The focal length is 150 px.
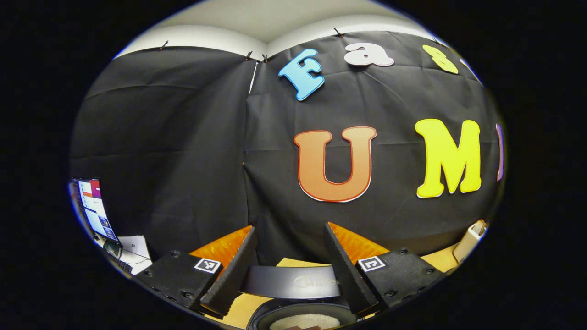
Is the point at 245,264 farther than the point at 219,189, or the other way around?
the point at 219,189

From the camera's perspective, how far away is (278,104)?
64.5cm

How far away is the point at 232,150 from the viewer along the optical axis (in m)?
0.653

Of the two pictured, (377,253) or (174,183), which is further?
(174,183)

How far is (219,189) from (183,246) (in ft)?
1.343

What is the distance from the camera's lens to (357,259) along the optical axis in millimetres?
74

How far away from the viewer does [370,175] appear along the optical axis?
1.395 feet

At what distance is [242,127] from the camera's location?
690 mm

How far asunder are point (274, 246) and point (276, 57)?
1.206m

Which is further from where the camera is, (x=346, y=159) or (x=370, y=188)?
(x=346, y=159)

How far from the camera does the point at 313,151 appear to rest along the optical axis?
53.3 cm

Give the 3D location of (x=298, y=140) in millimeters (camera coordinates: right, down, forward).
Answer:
(22, -116, 572)

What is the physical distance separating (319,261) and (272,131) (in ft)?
2.294

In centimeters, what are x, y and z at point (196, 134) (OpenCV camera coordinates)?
(-44.8, -17.1, 55.0)

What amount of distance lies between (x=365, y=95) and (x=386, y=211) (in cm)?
47.4

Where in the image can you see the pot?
(304, 316)

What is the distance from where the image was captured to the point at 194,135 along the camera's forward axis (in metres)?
0.546

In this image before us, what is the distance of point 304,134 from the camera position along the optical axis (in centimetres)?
56.3
